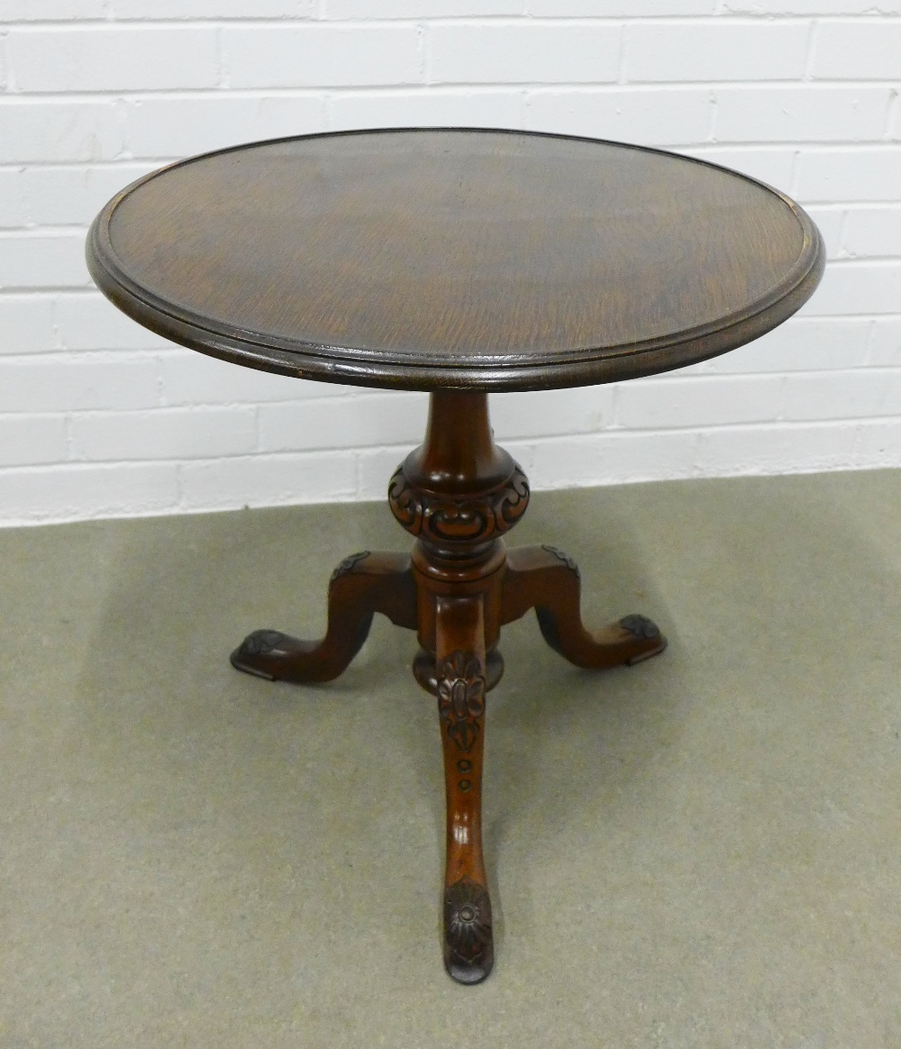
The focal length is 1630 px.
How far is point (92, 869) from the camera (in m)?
1.42
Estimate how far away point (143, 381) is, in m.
1.83
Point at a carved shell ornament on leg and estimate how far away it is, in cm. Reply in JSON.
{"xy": [460, 697], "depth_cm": 139.4}
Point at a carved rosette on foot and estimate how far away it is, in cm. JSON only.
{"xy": [468, 932], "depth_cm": 133.4}
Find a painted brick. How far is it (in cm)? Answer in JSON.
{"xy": [111, 59], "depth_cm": 164.5}
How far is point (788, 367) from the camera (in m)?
1.95
